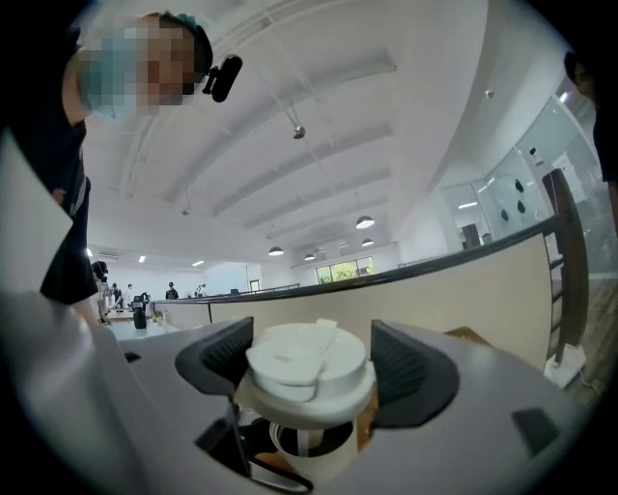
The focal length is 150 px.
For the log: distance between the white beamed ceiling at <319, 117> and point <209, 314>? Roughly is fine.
10 ft
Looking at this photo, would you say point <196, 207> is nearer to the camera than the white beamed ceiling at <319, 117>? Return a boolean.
False
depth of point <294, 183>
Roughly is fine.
12 ft
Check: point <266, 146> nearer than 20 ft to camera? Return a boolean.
True
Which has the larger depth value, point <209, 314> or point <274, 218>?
Point <274, 218>
